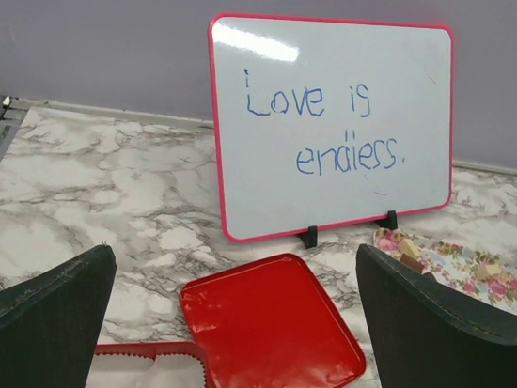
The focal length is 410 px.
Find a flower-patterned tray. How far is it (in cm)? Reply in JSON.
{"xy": [450, 260], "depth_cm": 64.9}
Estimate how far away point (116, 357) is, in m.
0.415
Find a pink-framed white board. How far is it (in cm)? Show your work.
Pixel: (331, 86)
Opposite edges: (330, 19), (330, 226)
Apparent size = 226 − 19 = 207 px
Real size ≈ 29.6 cm
Distance = focal length × real size ÷ apparent size = 410 × 29.6 ÷ 207 = 58.6 cm
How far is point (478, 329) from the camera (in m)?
0.074
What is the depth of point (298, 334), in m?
0.499
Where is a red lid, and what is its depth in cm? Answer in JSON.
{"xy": [275, 342], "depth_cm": 48.6}
